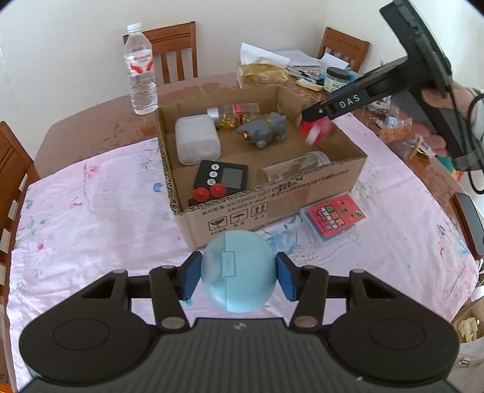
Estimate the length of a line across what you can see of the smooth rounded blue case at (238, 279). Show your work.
Actual size ~ 5.5 cm
Edge pixels: (238, 229), (238, 313)
Apparent size = 313 - 229 = 84 px
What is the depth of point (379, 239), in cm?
27.2
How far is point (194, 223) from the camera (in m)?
0.22
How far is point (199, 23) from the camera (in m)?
0.93
